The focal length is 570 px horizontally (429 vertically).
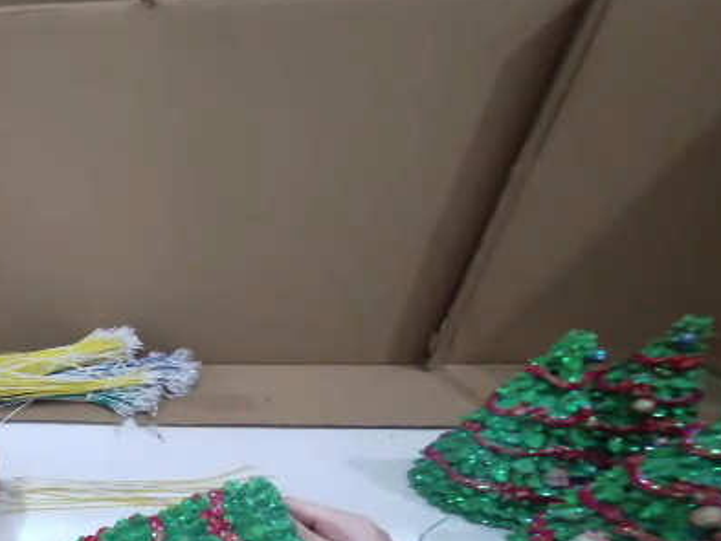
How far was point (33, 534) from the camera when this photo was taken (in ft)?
1.009

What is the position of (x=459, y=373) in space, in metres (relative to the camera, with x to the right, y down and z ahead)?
(0.112, 0.152, 0.775)

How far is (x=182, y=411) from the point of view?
0.550 meters

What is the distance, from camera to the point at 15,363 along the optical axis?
1.699ft

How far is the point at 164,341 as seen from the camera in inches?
26.04

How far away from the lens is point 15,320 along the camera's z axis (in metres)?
0.597

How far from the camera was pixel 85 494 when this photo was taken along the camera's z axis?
0.367 m

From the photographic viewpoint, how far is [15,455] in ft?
1.309

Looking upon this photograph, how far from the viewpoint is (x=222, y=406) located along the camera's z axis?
579mm

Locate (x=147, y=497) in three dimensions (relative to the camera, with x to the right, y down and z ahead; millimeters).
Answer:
(-128, 209, 386)

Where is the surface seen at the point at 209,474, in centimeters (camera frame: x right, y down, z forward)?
(-9.2, 20.0, 43.5)

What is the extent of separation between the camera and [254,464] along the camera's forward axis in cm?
47.1
